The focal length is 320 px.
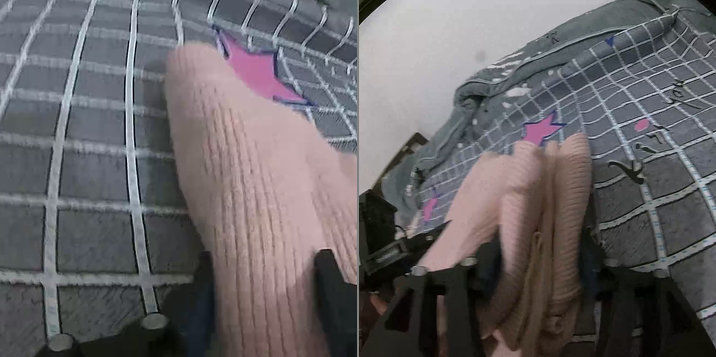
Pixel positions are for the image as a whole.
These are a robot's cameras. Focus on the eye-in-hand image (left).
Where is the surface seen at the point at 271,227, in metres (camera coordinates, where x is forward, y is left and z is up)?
(0.109, -0.033, -0.017)

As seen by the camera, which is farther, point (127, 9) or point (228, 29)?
point (228, 29)

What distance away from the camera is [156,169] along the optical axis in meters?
0.180

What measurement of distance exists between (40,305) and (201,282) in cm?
6.9

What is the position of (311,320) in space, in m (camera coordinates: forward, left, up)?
(0.088, -0.040, -0.046)

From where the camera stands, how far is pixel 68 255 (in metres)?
0.132

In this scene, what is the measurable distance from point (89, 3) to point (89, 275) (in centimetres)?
25.4

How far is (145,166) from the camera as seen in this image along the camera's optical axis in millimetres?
179

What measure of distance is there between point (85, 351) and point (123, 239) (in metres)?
0.077

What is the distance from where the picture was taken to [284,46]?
1.123 feet

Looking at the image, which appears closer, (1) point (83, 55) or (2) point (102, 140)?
(2) point (102, 140)

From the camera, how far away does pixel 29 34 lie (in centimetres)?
22.1

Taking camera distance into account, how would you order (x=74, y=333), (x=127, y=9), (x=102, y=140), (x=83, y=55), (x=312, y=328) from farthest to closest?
(x=127, y=9), (x=83, y=55), (x=102, y=140), (x=74, y=333), (x=312, y=328)

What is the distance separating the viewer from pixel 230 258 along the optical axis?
0.106 meters

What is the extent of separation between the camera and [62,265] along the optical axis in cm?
12.9

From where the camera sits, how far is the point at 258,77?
28.5cm

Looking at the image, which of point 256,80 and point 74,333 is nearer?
point 74,333

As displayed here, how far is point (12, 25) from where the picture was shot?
22.2 cm

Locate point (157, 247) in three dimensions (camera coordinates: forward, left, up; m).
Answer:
(0.150, 0.011, -0.032)

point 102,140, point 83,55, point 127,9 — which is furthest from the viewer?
point 127,9

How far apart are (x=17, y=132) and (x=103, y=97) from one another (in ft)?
0.204

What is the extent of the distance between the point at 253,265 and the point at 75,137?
4.88 inches

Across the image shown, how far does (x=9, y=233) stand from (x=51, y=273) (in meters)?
0.027
